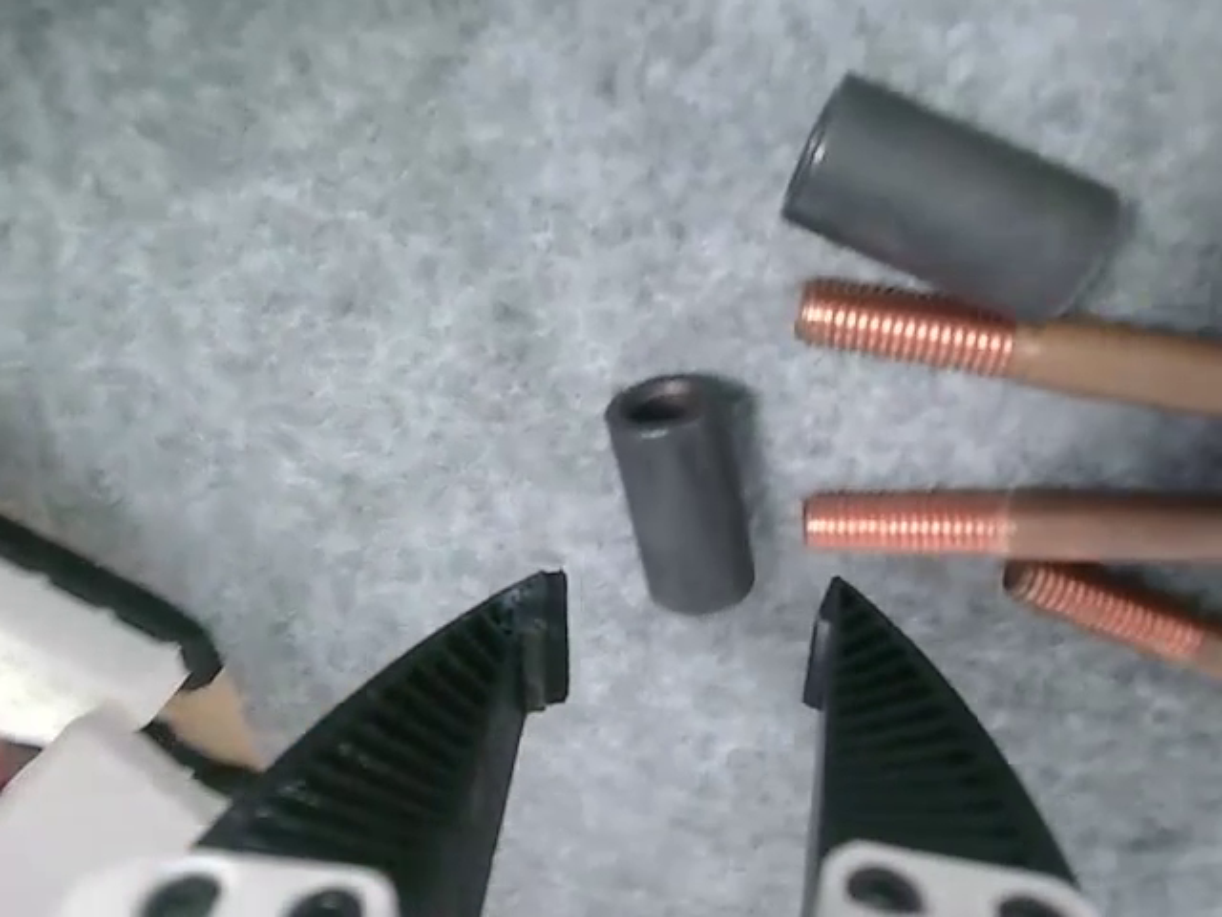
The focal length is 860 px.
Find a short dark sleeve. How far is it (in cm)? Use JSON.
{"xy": [678, 491], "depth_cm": 13.3}
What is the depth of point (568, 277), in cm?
12.6
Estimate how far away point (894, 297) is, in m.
0.119
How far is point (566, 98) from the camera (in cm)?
11.4
